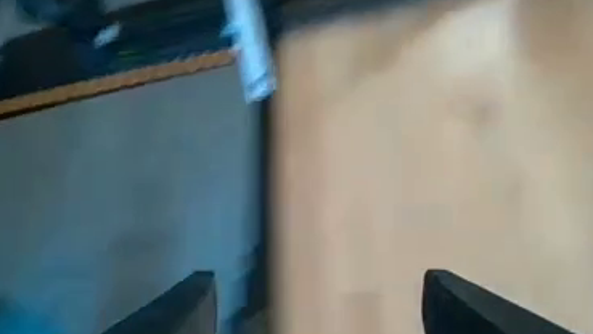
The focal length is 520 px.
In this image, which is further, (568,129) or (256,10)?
(256,10)

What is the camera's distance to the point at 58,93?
85.05 inches

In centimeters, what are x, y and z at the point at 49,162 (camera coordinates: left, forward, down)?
(95.1, 196.1, -1.5)

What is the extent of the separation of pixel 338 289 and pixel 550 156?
23.6 centimetres

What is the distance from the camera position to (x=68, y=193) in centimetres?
184.1

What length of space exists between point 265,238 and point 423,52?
0.930ft

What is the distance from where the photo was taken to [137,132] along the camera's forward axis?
1.919 metres

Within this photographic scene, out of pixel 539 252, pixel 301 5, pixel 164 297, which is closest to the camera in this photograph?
pixel 164 297

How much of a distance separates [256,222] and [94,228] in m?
1.340

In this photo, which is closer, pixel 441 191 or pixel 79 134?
pixel 441 191

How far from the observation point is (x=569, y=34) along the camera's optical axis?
1.895 ft

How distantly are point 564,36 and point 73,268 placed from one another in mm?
1551

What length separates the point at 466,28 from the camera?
62.2 centimetres

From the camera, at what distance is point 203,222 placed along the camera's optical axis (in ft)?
5.326

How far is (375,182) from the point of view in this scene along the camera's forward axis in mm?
540

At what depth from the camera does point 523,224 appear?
0.474 meters

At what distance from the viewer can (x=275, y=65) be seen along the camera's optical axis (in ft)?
2.222

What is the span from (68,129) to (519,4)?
5.994 ft

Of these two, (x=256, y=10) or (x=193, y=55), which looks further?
(x=193, y=55)

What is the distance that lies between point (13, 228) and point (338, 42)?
1619 millimetres

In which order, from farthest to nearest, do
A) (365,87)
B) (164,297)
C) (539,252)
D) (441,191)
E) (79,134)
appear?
(79,134)
(365,87)
(441,191)
(539,252)
(164,297)

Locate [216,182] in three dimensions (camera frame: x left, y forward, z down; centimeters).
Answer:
(26.4, 169.6, 5.1)

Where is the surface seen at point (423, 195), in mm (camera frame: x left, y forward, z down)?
(-124, 518, 28)
